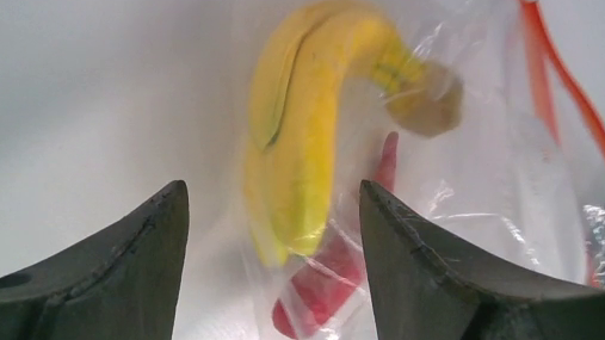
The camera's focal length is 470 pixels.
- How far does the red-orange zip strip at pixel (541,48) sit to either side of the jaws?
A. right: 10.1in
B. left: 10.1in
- A
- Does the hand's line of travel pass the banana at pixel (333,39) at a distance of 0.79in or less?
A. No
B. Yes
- A
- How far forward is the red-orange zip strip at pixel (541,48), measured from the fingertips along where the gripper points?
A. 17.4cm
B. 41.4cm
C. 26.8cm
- C
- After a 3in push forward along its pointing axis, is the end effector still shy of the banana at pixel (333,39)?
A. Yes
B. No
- A
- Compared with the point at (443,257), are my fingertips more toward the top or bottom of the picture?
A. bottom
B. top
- B
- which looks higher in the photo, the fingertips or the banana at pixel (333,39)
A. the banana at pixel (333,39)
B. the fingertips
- A
